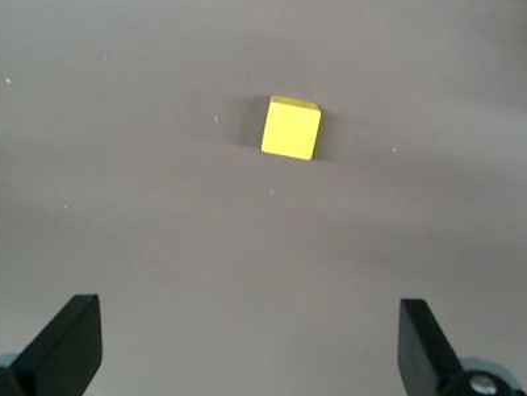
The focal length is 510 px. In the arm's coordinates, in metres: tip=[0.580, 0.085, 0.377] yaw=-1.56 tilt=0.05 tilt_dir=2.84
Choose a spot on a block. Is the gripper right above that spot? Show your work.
Block: pixel (291, 126)
Spot straight below the gripper: (278, 132)
Offset right in the picture ≈ 0.012 m
Offset up in the picture ≈ 0.006 m
Picture right, in the arm's axes = (cos(yaw), sin(yaw)) = (cos(-1.56), sin(-1.56)) = (0.011, -1.000)
Picture up, in the arm's axes = (-sin(yaw), cos(yaw)) = (1.000, 0.011)
Move = offset right × picture right + offset up × picture up = 0.012 × (0.011, -1.000) + 0.006 × (1.000, 0.011) = (0.006, -0.012) m
New position = tip + move = (0.580, 0.085) + (0.006, -0.012) = (0.586, 0.073) m
Length of the move = √(0.006² + (-0.012)²) = 0.013 m
Lined up (within 0.02 m)? 0.013 < 0.02, so yes
